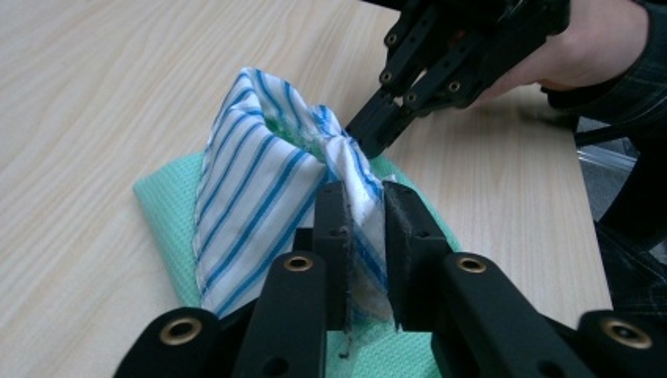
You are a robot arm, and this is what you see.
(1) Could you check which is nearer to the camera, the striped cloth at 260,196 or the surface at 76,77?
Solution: The striped cloth at 260,196.
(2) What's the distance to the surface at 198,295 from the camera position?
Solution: 6.3 inches.
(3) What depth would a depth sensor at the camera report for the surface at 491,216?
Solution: 8.7 inches.
